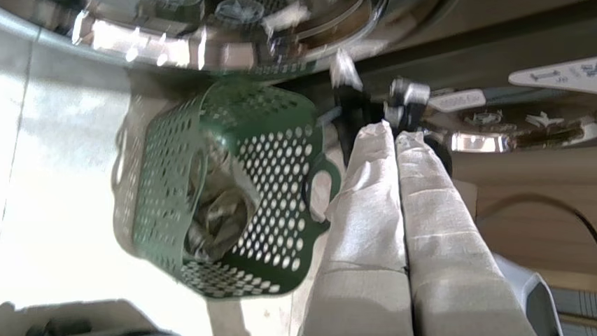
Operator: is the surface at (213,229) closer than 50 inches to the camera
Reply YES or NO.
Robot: YES
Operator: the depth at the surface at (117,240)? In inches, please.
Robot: 39.4 inches
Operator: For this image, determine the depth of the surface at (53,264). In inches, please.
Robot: 36.6 inches
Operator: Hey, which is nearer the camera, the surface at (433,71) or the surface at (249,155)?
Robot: the surface at (433,71)
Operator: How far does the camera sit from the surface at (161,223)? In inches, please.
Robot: 33.8 inches
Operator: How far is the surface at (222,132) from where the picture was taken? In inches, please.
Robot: 44.3 inches
